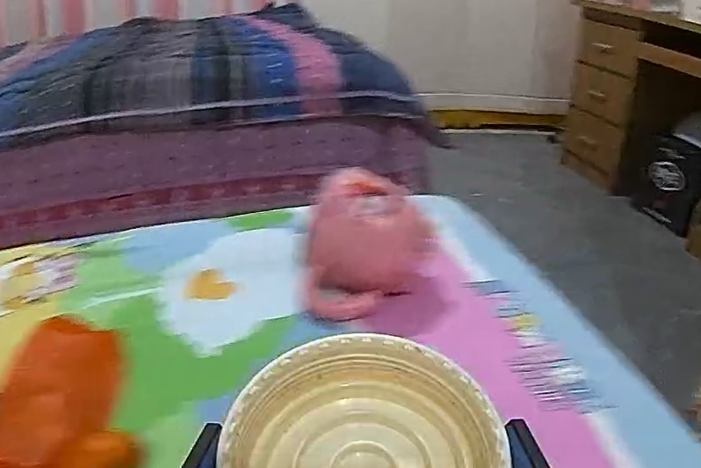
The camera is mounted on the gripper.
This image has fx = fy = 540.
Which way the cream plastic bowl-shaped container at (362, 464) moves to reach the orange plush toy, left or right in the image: left.
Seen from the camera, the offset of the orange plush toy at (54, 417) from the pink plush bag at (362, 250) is 14.6 centimeters to the left, 8.7 centimeters down and 11.8 centimeters back.
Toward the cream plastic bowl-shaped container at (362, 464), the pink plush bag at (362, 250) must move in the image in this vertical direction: down.
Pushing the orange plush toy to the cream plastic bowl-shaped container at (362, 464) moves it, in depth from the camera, closer
